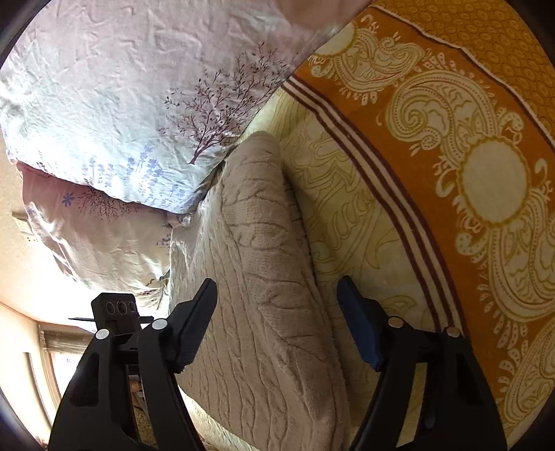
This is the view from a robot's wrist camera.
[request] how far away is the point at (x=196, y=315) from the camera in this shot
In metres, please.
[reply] 0.086 metres
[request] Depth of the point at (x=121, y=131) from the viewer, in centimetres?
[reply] 13.1 centimetres
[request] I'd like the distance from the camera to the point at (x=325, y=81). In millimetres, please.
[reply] 126 millimetres
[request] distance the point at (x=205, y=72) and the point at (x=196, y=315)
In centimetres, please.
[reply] 14.9 centimetres
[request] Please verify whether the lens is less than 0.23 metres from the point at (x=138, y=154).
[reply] yes
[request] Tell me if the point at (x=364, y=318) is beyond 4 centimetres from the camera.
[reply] yes
